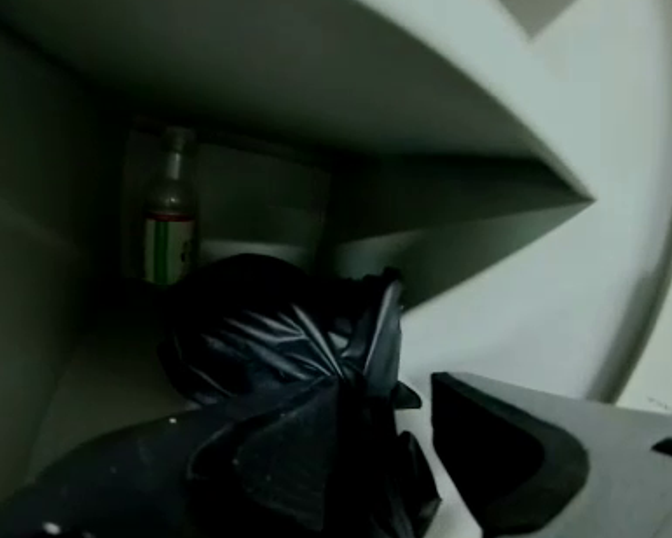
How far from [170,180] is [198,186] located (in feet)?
0.17

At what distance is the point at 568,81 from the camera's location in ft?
0.34

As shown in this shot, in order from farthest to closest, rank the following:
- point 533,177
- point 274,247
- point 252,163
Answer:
1. point 274,247
2. point 252,163
3. point 533,177

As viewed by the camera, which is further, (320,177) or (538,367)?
(320,177)

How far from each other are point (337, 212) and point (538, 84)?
0.33 meters

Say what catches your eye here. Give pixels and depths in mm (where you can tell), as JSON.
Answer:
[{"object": "bottle", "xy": [166, 213], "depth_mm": 267}, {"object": "black folded umbrella", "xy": [276, 348]}]

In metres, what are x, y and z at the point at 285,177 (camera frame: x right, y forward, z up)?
(-0.074, 0.365, 0.130)

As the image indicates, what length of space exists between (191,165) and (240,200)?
0.08 meters

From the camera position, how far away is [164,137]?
0.819 ft

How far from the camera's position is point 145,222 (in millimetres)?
269

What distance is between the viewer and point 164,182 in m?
0.27

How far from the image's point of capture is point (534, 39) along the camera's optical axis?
116 millimetres

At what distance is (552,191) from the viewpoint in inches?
4.84

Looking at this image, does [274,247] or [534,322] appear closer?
[534,322]

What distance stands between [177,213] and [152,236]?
0.04m

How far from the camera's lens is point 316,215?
0.41 m

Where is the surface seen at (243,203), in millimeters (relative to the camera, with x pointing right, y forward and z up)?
(-129, 353, 88)

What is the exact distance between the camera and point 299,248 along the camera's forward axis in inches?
16.17
